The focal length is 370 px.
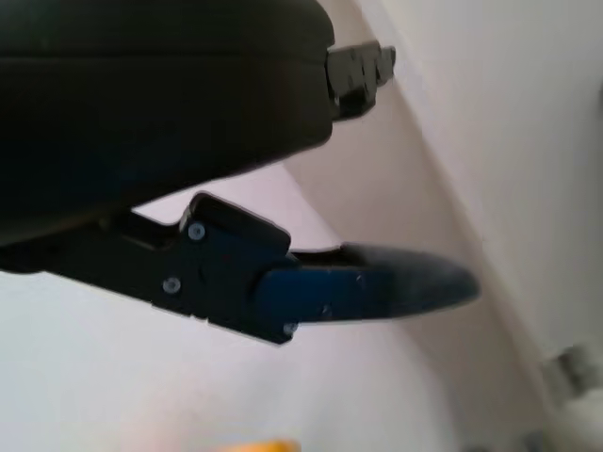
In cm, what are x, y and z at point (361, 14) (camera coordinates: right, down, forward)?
(6.9, -23.7, 41.9)

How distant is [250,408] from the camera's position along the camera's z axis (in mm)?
290

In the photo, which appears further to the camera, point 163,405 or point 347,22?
point 347,22

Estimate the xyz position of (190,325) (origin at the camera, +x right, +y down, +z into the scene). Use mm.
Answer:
(-85, 79, 284)

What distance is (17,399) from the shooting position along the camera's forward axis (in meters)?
0.171

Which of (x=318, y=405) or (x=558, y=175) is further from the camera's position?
(x=558, y=175)

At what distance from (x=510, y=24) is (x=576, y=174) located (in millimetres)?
224

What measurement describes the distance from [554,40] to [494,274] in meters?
0.341

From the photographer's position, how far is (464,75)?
0.455 m

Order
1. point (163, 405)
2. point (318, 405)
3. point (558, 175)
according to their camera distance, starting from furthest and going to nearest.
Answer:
point (558, 175)
point (318, 405)
point (163, 405)

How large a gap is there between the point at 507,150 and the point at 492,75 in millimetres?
104

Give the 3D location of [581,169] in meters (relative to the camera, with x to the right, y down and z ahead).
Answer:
(0.380, -0.072, 0.494)

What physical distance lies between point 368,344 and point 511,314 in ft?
0.917

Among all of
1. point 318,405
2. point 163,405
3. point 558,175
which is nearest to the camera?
point 163,405

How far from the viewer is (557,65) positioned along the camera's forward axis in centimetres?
43.6

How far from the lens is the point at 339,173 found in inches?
21.43

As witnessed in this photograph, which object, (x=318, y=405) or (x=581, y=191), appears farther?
(x=581, y=191)

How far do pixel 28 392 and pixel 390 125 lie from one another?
0.459 meters

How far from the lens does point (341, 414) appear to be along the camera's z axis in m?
0.400

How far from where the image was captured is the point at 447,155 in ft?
1.650

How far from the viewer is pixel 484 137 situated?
19.28 inches

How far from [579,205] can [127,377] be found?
1.955ft

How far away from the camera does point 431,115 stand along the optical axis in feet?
1.570
